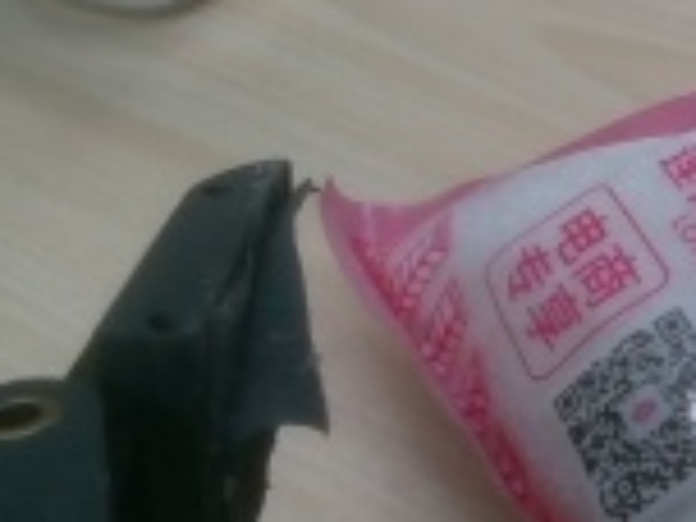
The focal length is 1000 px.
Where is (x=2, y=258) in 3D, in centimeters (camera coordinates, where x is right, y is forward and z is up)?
(-7.3, 21.9, 0.1)

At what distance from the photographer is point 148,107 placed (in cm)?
24.0

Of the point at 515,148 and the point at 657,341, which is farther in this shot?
the point at 515,148

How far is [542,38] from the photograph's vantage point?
229 millimetres

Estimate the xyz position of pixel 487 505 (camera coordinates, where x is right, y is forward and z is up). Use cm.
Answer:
(2.3, 16.6, -4.0)

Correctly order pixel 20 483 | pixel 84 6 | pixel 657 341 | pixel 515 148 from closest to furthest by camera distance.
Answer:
pixel 20 483 → pixel 657 341 → pixel 515 148 → pixel 84 6

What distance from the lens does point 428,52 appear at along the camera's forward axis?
0.233 metres

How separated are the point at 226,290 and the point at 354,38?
0.567 feet

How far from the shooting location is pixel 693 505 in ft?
0.364

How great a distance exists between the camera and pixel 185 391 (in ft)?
0.232

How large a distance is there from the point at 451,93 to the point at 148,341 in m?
0.164

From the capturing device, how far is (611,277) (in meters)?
0.135

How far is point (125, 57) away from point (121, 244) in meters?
0.061

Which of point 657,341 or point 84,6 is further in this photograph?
point 84,6

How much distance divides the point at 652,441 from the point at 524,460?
2.3 centimetres

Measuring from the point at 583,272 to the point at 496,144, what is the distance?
79 millimetres

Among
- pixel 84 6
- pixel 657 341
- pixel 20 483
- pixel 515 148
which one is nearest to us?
pixel 20 483

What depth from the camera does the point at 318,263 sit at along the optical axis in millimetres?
202

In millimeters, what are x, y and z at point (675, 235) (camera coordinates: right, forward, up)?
(45, 133, 3)

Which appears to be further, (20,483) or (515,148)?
(515,148)

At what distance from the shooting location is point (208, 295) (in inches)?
2.96

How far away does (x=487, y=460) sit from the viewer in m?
0.149

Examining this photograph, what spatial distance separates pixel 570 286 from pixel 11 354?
11.8 cm
